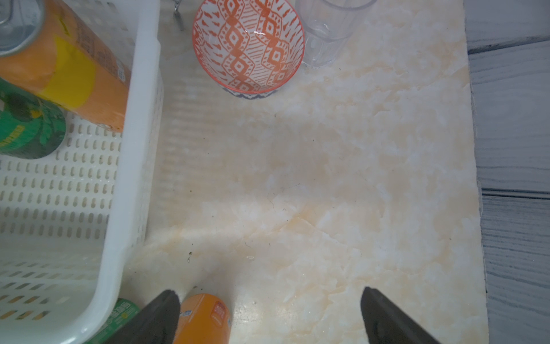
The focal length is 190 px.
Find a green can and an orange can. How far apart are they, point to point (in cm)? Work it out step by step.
Green can: pixel (125, 310), depth ≈ 19.4 cm
Orange can: pixel (56, 60), depth ≈ 12.6 cm
Gap across the image ≈ 19.6 cm
Depth gap = 19.4 − 12.6 = 6.8 cm
Straight-line distance = √(gap across the image² + depth gap²) = √(19.6² + 6.8²) = 20.7 cm
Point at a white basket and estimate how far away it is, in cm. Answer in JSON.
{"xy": [75, 196], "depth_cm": 21.5}
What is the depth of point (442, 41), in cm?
28.4
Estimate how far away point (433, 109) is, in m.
0.272
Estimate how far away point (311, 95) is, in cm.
25.7
